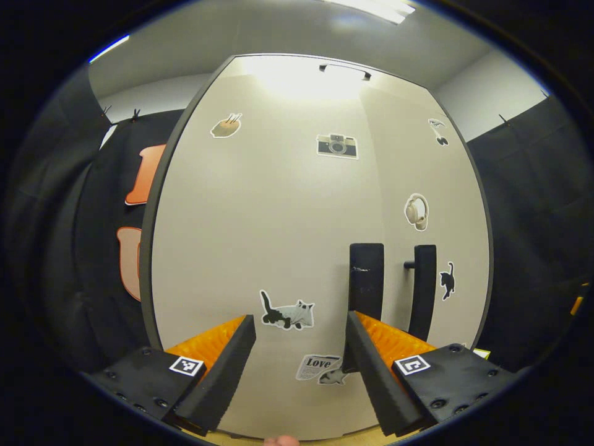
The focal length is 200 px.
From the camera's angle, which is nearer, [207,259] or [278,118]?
[207,259]

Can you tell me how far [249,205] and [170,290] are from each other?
134 millimetres

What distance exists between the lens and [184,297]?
0.165 meters

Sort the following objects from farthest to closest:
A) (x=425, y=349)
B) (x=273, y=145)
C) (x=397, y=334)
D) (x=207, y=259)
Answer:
(x=273, y=145)
(x=207, y=259)
(x=397, y=334)
(x=425, y=349)

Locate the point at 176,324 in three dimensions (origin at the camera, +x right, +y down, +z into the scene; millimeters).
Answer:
(-130, 122, 155)

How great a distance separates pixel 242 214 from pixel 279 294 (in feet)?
0.319

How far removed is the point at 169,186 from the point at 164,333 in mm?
192

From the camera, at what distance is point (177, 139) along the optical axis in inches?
7.96

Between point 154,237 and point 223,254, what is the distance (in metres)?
0.087

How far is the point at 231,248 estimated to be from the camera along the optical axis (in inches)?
7.25

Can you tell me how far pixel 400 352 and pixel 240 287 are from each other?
0.149 meters

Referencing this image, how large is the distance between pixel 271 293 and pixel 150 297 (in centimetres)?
13.9

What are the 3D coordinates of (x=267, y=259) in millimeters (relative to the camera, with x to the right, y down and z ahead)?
(-28, 40, 184)

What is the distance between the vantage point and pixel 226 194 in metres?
0.198

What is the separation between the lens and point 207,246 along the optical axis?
18.2 centimetres

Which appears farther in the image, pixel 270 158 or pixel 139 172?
pixel 139 172

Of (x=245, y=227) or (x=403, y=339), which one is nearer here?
(x=403, y=339)

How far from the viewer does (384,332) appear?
0.104 metres

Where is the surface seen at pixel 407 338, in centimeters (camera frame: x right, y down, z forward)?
(7.0, 8.3, 9.1)

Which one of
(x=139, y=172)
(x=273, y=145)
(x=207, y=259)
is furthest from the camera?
(x=139, y=172)

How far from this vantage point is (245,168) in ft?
0.682

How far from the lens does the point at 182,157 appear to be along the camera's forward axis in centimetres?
20.4

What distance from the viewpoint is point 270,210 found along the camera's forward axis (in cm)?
19.8
